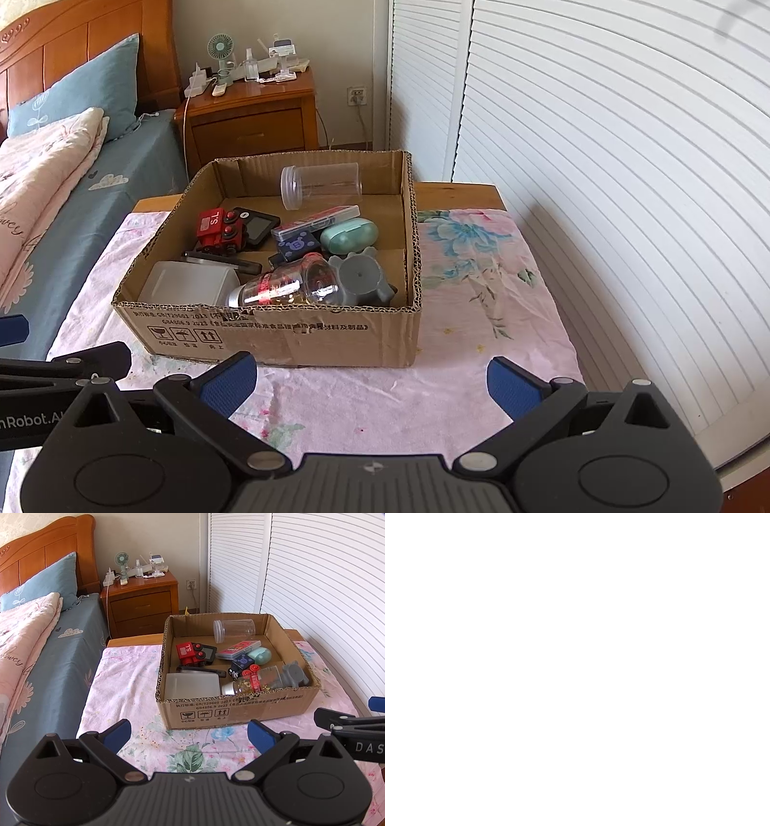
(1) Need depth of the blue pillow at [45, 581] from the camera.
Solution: 77.3 cm.
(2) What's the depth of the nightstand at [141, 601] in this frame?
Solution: 105.6 cm.
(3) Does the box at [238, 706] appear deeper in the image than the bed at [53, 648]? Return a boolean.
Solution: False
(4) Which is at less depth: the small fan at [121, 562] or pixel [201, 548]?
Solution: The small fan at [121, 562].
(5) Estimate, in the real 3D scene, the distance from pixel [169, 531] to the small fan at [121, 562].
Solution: 44.8 cm.
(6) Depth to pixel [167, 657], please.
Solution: 35.7 cm.
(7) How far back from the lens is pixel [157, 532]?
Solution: 109.4 cm.
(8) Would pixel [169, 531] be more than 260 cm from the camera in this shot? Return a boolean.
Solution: False
